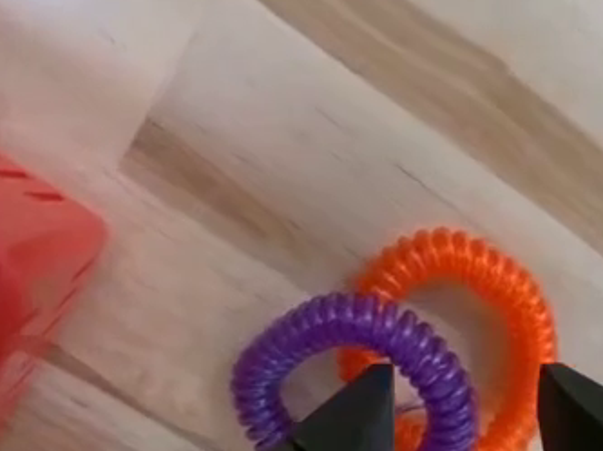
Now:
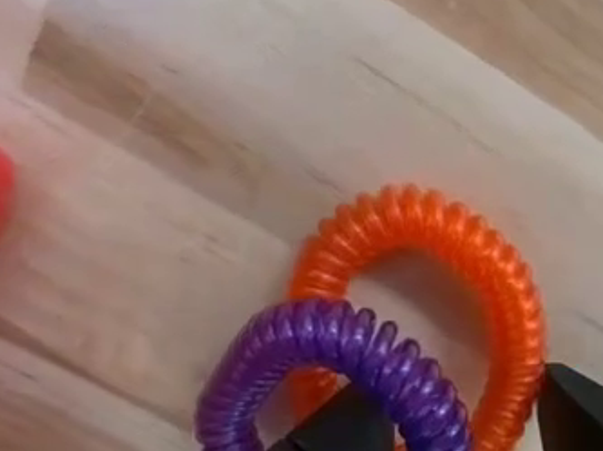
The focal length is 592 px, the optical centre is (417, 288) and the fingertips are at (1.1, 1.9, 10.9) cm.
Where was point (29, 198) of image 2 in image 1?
[113, 255]
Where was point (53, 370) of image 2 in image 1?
[108, 400]
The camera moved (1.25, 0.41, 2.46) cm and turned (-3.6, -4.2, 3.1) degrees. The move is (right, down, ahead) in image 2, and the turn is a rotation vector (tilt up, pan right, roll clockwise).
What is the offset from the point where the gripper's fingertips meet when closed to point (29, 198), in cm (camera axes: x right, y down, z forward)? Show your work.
Same point in image 1: (113, 255)
Lens distortion: small
With the camera's turn undone = (113, 255) rotated by (3.6, 4.2, -3.1) degrees = (162, 234)
Shift in x = 162 − 29 = 133 px
Pixels from centre = 162 − 417 = -255 px
Depth = (focal length × move right − pixels from centre × move ahead) ÷ shift = (592 × 1.25 − (-255) × 2.46) ÷ 133 = (740 − (-627.3)) ÷ 133 = 1367.3 ÷ 133 = 10.3 cm
Right of the camera = (x − centre x) × depth ÷ focal length = (29 − 417) × 10.3 ÷ 592 = -6.8 cm
Down from the camera = (y − centre y) × depth ÷ focal length = (198 − 288) × 10.3 ÷ 592 = -1.6 cm
Offset = (right, down, depth) − fingertips = (-6.8, -1.6, 10.3) − (1.1, 1.9, 10.9) = (-7.9, -3.5, -0.6) cm
Between the fingers? no
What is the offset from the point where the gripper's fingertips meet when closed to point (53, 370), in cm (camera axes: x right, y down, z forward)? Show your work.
Same point in image 1: (108, 400)
Lens distortion: small
With the camera's turn undone = (108, 400) rotated by (3.6, 4.2, -3.1) degrees = (169, 373)
Shift in x = 169 − 53 = 116 px
Pixels from centre = 169 − 417 = -248 px
Depth = (focal length × move right − pixels from centre × move ahead) ÷ shift = (592 × 1.25 − (-248) × 2.46) ÷ 116 = (740 − (-610.08)) ÷ 116 = 1350.08 ÷ 116 = 11.6 cm
Right of the camera = (x − centre x) × depth ÷ focal length = (53 − 417) × 11.6 ÷ 592 = -7.1 cm
Down from the camera = (y − centre y) × depth ÷ focal length = (370 − 288) × 11.6 ÷ 592 = 1.6 cm
Offset = (right, down, depth) − fingertips = (-7.1, 1.6, 11.6) − (1.1, 1.9, 10.9) = (-8.2, -0.3, 0.7) cm
Between the fingers? no
